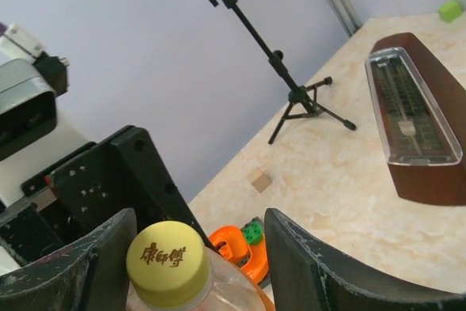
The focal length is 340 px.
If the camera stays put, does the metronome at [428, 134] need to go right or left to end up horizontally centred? left
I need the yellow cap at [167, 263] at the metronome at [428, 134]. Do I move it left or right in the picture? right
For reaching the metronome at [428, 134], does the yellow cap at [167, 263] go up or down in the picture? up
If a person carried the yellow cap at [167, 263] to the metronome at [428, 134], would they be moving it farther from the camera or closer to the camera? farther
